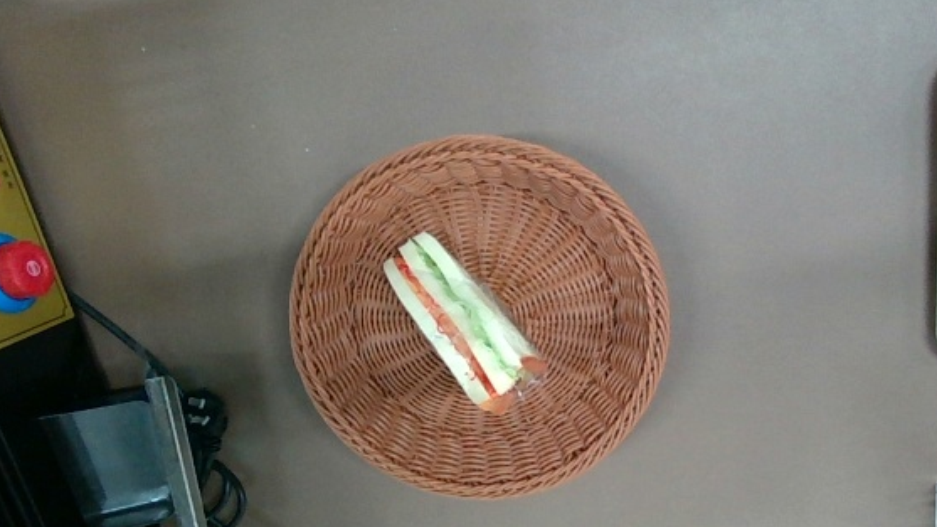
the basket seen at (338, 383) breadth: 28.9 centimetres
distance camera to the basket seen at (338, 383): 53.0 centimetres
